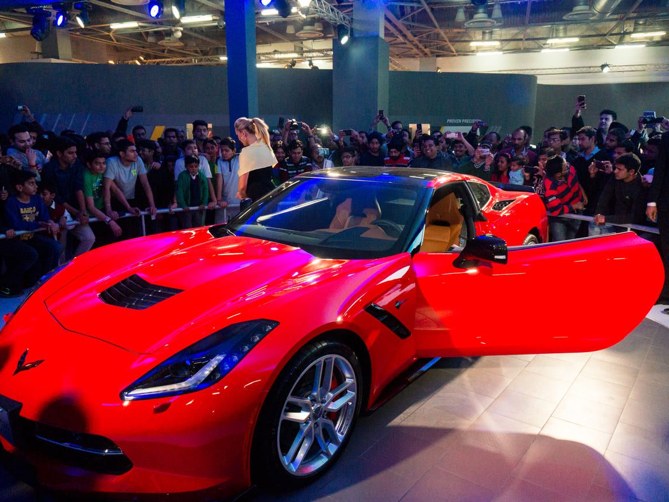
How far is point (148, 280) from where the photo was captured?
2434 mm

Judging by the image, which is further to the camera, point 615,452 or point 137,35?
point 137,35

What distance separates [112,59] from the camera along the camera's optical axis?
26205 millimetres

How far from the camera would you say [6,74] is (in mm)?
14993

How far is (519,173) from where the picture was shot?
21.6 ft

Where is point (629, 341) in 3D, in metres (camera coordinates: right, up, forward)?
(2.50, -0.77, 4.03)

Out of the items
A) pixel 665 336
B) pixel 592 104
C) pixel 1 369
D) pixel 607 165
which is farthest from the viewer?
pixel 592 104

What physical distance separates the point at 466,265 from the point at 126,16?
783 inches

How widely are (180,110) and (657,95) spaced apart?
20698 millimetres

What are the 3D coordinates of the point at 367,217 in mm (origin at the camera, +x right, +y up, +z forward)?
(212, 213, 3014)

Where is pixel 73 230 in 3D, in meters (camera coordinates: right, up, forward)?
(-2.92, 0.22, 5.29)

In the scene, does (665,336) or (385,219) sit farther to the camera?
(665,336)

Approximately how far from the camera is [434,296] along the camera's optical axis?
8.88 feet

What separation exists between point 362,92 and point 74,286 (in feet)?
45.1

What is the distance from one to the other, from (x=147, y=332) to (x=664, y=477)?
2.58 meters

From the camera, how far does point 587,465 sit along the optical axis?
244cm

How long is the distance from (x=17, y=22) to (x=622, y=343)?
24.3 m

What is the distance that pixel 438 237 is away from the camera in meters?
3.75

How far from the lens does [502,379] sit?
3315 mm

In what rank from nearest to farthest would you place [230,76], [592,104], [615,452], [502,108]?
[615,452] < [230,76] < [502,108] < [592,104]

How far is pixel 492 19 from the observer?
50.7ft

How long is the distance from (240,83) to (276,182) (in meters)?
3.33
